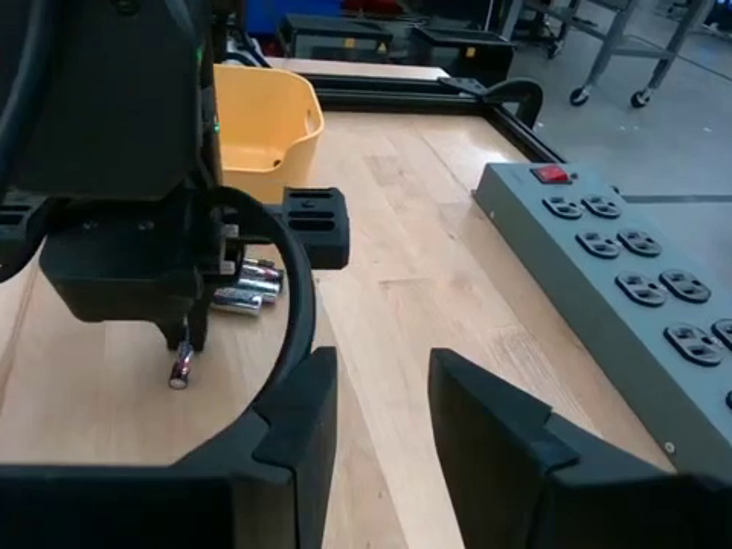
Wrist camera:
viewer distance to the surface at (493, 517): 0.073 m.
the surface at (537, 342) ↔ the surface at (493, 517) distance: 0.297 m.
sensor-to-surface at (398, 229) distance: 0.428 m.
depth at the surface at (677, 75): 4.421 m.
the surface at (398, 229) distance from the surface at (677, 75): 5.089 m.
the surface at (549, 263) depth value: 0.388 m.
